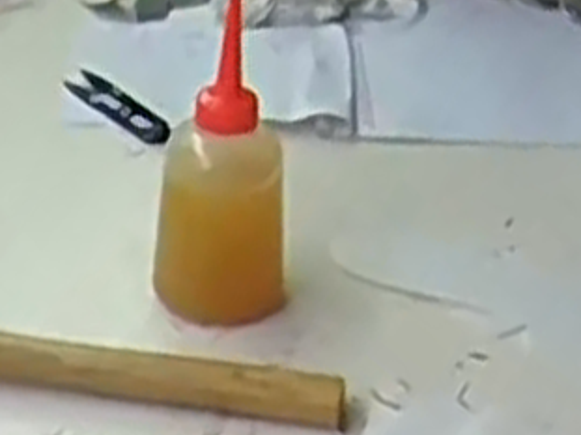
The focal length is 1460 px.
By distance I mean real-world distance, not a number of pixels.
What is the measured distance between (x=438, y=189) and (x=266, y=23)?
22.6 cm

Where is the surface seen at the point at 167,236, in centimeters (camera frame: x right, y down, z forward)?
(-6.1, 0.9, 72.7)

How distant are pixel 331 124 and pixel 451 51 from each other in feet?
0.448

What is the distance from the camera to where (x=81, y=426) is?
0.658 m

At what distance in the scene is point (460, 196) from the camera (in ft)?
2.766

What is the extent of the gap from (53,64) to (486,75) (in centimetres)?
28.3

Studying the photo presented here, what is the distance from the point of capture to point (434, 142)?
89.5cm

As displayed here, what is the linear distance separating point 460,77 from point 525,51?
0.216 ft

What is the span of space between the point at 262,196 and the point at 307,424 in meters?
0.112

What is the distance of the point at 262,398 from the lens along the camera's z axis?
668mm

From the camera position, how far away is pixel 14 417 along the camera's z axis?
659 mm

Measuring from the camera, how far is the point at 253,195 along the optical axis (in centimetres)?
70.0

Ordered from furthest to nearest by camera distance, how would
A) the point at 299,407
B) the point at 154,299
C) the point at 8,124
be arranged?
the point at 8,124 > the point at 154,299 > the point at 299,407

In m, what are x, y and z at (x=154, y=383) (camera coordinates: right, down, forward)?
(-0.062, 0.076, 0.674)

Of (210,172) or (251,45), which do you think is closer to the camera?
(210,172)

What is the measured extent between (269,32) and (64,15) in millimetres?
141

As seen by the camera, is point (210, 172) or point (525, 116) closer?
point (210, 172)

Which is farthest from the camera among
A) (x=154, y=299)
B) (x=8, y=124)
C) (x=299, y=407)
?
(x=8, y=124)

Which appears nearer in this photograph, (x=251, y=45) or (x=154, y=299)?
(x=154, y=299)

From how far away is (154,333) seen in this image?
2.390 ft

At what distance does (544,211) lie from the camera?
842 millimetres

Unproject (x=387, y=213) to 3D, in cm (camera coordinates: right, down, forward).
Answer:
(5.4, -0.2, 81.5)

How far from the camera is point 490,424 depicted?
2.204 ft
